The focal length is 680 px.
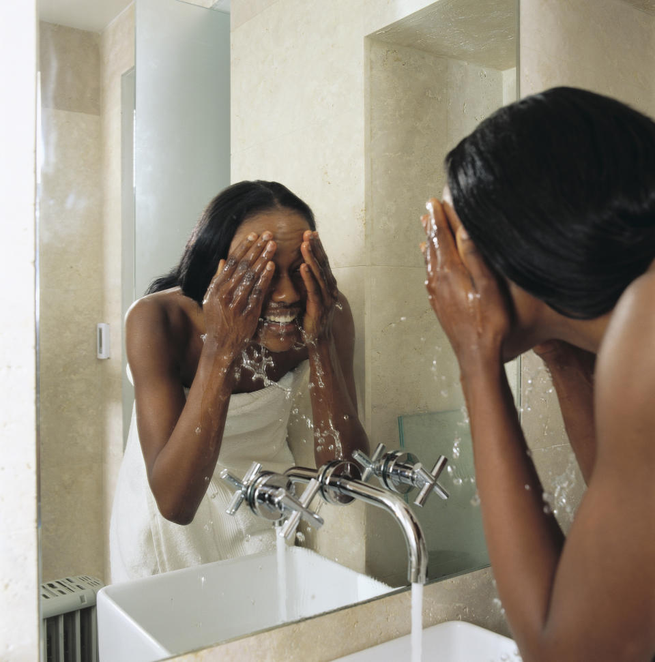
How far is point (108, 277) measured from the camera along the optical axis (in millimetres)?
677

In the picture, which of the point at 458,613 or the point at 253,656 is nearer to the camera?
the point at 253,656

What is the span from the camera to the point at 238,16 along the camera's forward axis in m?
0.77

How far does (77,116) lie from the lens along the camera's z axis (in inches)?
25.5

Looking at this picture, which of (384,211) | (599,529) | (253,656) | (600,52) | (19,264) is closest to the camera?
(599,529)

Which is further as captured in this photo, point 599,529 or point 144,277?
point 144,277

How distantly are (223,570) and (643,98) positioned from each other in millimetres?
1051

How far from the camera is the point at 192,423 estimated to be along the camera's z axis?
72 cm

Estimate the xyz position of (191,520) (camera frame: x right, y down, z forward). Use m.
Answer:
(-0.15, 0.20, 0.73)

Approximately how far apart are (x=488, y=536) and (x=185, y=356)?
1.18ft

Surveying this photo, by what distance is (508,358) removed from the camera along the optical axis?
0.62m

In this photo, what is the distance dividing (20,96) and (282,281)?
31 cm

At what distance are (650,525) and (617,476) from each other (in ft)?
0.12

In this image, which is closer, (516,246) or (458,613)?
(516,246)

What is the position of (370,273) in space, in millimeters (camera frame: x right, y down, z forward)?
(55, -74, 873)

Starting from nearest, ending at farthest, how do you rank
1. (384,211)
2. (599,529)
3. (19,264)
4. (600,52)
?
(599,529) < (19,264) < (384,211) < (600,52)

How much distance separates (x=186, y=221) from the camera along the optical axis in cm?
72

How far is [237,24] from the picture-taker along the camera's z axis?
77 cm

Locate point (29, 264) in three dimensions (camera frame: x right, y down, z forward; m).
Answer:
(-0.27, -0.06, 0.61)

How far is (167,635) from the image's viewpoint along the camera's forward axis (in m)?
0.70

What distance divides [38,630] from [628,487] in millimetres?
509

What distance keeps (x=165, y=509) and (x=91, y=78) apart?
439 millimetres

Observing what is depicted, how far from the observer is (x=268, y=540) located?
765 mm
